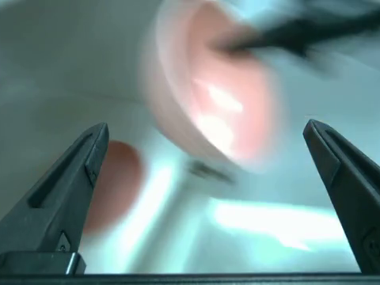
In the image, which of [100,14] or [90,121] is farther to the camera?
[90,121]

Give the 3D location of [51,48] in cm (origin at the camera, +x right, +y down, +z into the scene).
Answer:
(-27.0, -18.3, 51.5)

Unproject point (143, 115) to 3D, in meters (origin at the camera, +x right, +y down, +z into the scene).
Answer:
(-0.097, -0.054, 0.543)

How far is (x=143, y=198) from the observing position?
39.5 cm

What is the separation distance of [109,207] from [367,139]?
1.446 ft

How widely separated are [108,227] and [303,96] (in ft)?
1.197

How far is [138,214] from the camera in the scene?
14.84 inches

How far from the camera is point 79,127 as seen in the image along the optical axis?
1.743ft

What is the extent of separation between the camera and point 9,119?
572mm

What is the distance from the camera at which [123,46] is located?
0.456 meters

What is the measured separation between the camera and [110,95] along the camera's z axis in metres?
0.548

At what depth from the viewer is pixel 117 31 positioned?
442 mm

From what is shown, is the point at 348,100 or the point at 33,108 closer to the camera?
the point at 348,100

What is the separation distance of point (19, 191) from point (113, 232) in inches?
7.57

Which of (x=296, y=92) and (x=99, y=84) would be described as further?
(x=99, y=84)

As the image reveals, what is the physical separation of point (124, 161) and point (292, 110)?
300 millimetres

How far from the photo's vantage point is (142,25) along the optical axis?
416 mm

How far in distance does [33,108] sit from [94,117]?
165 millimetres

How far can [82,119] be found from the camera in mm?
551

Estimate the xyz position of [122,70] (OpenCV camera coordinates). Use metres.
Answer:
(-0.126, -0.134, 0.492)
